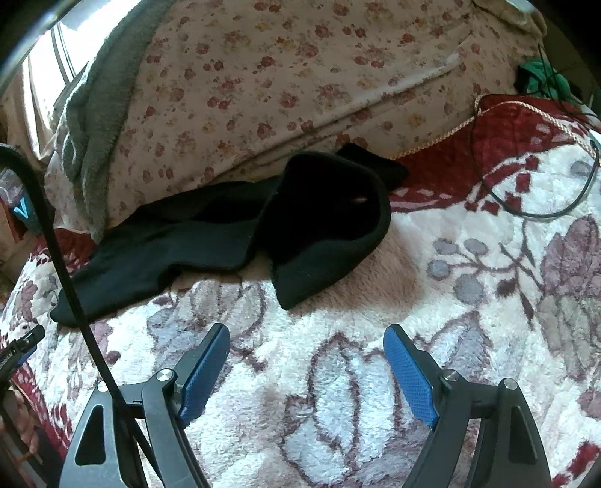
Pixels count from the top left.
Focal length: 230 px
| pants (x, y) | (210, 237) |
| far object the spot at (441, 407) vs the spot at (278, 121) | the spot at (278, 121) |
